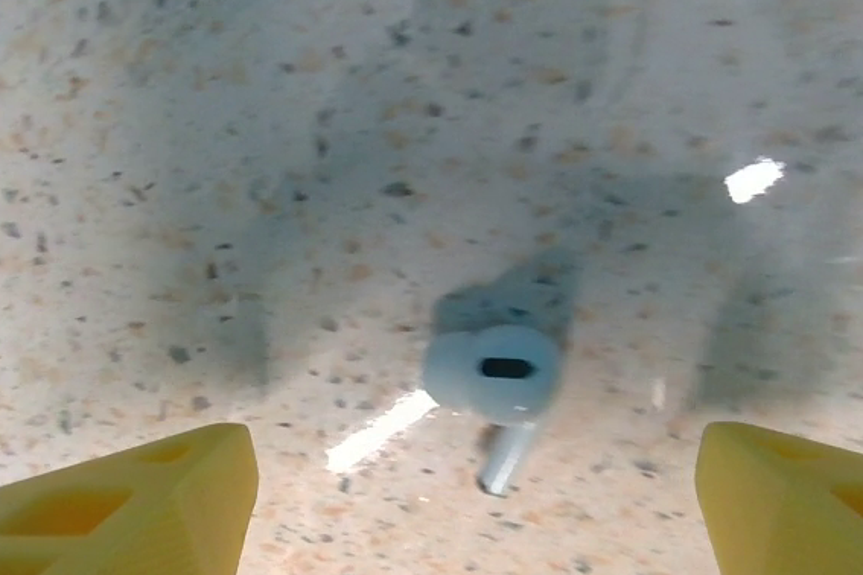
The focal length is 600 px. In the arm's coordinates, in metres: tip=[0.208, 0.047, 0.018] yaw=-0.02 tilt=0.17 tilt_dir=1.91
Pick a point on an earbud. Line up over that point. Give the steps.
Earbud: at (490, 374)
Spot straight below the gripper: (478, 414)
Gap right in the picture ≈ 0.003 m
Gap up in the picture ≈ 0.015 m
Picture right, in the arm's axes = (cos(yaw), sin(yaw)) = (cos(-0.02), sin(-0.02)) = (1.000, -0.020)
Picture up, in the arm's axes = (-sin(yaw), cos(yaw)) = (0.020, 1.000)
Move = gap right * picture right + gap up * picture up = 0.003 * (1.000, -0.020) + 0.015 * (0.020, 1.000) = (0.003, 0.015) m
Goal = tip + move = (0.208, 0.047) + (0.003, 0.015) = (0.211, 0.062) m
Distance to move = sqrt(0.003^2 + 0.015^2) = 0.015 m
Already lined up (within 0.02 m)? 0.015 < 0.02, so yes
